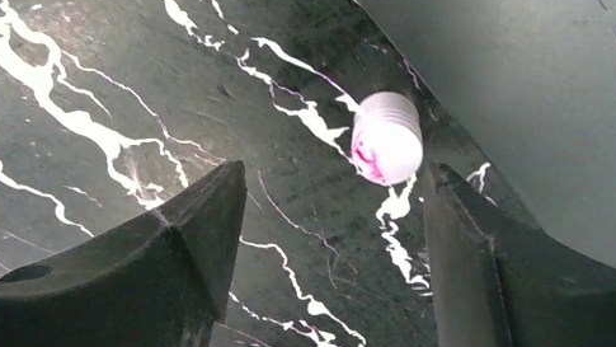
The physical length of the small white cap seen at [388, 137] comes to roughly 2.7 centimeters.
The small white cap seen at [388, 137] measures 1.9 centimeters across.
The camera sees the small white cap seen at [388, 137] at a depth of 15.0 centimeters.
